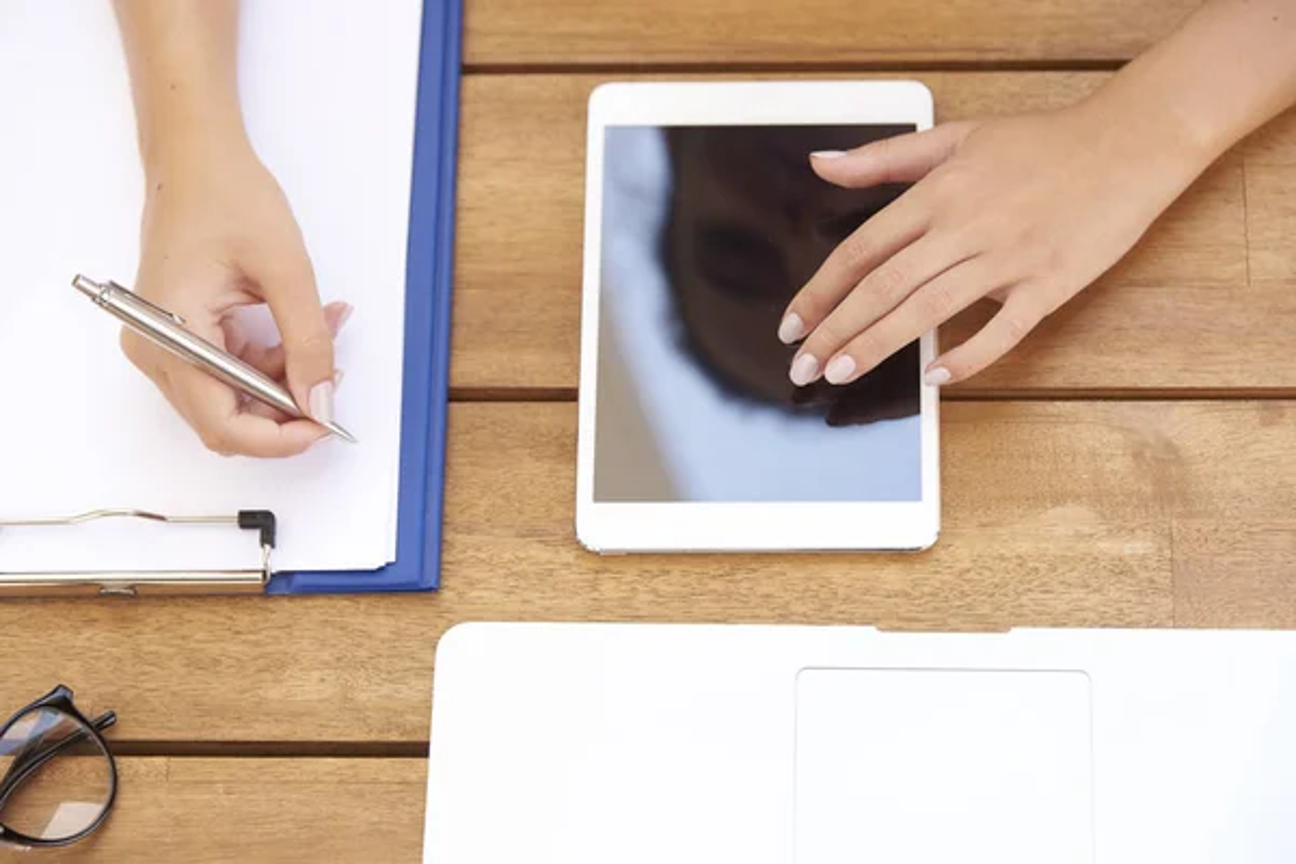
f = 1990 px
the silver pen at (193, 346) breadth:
1.0 cm.
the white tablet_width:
14.5 cm.
